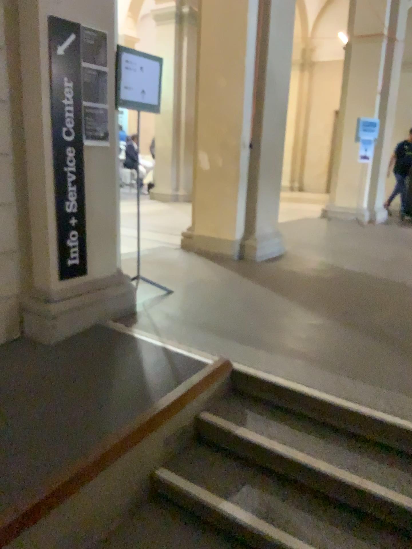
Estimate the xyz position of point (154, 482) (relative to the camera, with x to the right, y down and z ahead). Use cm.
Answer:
(-24, 95, 209)

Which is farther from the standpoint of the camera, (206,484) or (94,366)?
(94,366)

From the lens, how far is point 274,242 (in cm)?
489

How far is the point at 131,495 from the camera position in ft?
6.60

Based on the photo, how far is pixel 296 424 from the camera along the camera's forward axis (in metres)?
2.31

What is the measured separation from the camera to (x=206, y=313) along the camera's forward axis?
3373 millimetres

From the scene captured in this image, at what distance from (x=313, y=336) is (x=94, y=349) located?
4.60 feet

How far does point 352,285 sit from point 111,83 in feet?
8.90

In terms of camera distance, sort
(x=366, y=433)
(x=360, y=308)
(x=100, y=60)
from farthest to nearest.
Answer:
(x=360, y=308) > (x=100, y=60) > (x=366, y=433)

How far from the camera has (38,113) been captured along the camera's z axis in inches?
101

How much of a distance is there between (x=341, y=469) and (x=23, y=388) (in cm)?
158

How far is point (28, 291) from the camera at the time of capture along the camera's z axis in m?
2.88

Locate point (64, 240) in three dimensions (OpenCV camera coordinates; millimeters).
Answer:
(-889, -204, 2889)

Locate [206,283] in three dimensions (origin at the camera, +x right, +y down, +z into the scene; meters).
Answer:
(-0.01, 0.09, 4.12)

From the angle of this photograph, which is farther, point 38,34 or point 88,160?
point 88,160

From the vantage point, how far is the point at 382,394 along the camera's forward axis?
7.56 ft

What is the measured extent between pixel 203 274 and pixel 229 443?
2.31 metres

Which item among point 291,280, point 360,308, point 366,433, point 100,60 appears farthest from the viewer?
point 291,280

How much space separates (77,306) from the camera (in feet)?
9.64

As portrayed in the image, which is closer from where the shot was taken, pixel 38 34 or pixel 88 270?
pixel 38 34

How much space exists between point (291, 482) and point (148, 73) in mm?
2845

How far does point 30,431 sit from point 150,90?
2501mm

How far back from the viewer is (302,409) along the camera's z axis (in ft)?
7.63
